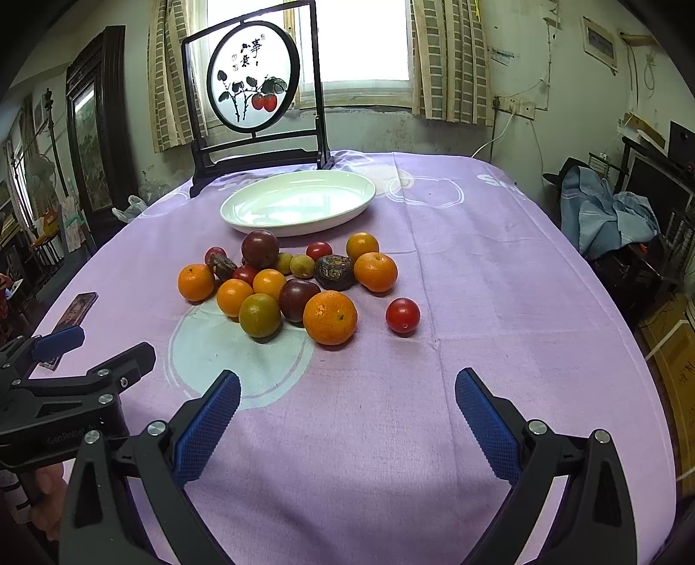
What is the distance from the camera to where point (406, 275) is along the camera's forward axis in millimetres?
289

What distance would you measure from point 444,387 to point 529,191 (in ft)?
4.50

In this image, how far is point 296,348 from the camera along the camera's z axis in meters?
0.23

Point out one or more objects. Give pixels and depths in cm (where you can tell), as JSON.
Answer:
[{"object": "white plate", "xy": [243, 217]}, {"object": "lone red tomato", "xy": [402, 316], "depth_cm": 21.9}]

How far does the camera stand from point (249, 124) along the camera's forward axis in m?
0.52

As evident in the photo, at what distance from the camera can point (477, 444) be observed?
5.87 inches

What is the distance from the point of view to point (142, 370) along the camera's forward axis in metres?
0.12

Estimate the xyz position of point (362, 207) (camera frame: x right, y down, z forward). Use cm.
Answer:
(1.9, -12.4, 35.9)

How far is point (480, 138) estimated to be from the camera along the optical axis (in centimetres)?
96.6

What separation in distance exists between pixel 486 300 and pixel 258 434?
0.24 m

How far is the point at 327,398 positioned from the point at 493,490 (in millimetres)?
139

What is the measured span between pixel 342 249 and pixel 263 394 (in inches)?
8.09

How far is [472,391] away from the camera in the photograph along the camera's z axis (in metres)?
0.09

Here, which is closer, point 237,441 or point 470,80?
point 237,441

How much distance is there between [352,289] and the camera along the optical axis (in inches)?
10.94

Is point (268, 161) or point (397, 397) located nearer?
point (397, 397)

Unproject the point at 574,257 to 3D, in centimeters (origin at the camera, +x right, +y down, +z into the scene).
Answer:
(34.7, -5.8, 30.0)

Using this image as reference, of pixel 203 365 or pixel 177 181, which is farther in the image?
pixel 177 181
